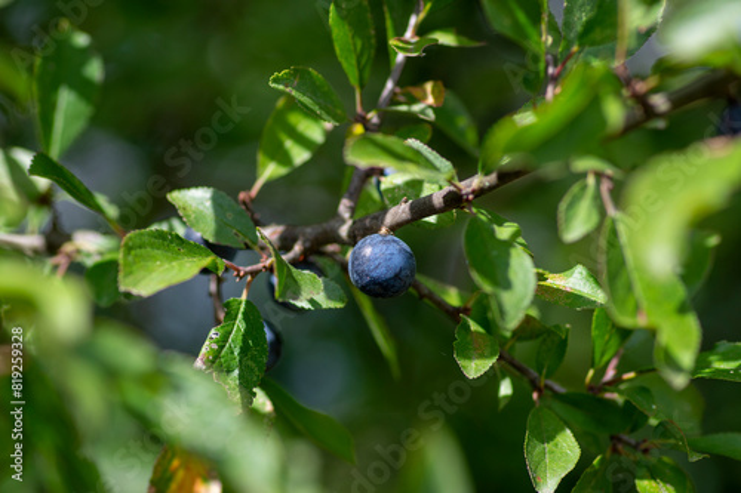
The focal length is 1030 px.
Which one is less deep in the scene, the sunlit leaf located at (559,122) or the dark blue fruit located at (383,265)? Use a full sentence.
The sunlit leaf located at (559,122) and the dark blue fruit located at (383,265) differ in depth, and the closer of them is the sunlit leaf.
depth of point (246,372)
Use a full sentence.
The camera is separated from point (246,372) by 20.4 cm.
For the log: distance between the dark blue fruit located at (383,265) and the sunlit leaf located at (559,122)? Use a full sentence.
The 3D distance between the dark blue fruit located at (383,265) and the sunlit leaf located at (559,122) comes to 6.6 cm.
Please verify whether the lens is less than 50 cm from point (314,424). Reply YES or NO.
YES
